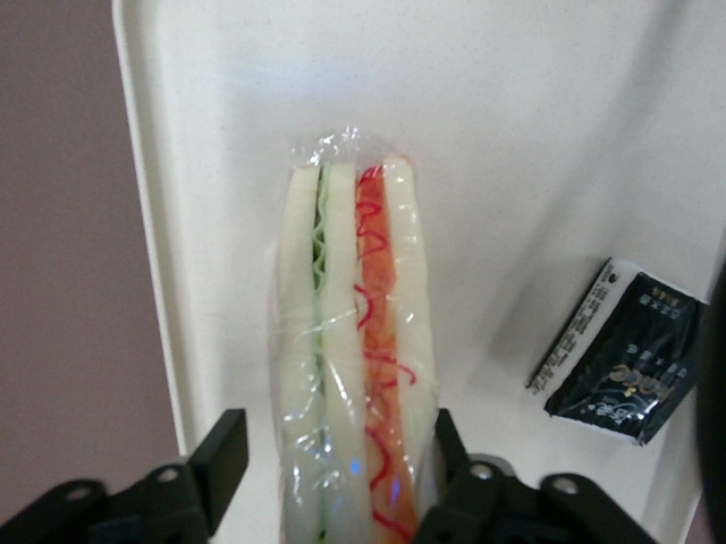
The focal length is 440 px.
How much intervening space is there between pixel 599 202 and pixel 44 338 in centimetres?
25.3

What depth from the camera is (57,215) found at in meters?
0.18

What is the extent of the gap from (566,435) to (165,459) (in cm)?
20.6

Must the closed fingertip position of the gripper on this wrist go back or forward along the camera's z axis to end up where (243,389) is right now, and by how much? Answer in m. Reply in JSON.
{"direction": "forward", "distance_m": 0.051}

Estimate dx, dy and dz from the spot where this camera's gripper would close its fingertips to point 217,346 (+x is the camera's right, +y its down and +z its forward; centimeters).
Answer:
(-5.9, -2.0, 4.4)

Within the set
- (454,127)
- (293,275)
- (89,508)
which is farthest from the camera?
(454,127)

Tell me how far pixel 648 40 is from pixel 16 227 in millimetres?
263

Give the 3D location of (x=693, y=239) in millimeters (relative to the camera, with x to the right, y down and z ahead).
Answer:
(145, -15, 193)

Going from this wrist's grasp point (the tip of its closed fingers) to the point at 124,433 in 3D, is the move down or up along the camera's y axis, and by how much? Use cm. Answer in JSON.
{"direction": "down", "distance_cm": 2.6}

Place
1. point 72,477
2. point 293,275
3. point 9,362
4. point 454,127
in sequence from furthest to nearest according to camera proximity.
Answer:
point 72,477 > point 9,362 > point 454,127 > point 293,275

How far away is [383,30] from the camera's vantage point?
0.527ft

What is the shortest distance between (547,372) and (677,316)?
5.6cm

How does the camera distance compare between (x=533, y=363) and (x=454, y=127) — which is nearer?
(x=454, y=127)

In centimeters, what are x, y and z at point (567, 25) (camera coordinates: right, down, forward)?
(7.5, -9.3, 16.3)

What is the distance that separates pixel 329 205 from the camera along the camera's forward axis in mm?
161

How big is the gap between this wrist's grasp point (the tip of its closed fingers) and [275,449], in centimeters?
8.1

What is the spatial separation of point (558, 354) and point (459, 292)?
0.172 feet

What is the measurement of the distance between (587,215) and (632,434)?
3.89 inches

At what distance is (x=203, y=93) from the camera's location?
0.16 meters

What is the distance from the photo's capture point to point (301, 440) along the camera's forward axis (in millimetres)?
126

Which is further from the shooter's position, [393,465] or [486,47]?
[486,47]

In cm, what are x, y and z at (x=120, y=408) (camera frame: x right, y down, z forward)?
(-12.0, 6.6, 21.0)

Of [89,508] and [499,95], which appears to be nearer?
[89,508]

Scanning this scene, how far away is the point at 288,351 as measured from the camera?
0.14 meters

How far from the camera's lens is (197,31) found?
6.20 inches

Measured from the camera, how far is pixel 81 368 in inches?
7.96

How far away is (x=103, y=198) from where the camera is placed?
0.582 feet
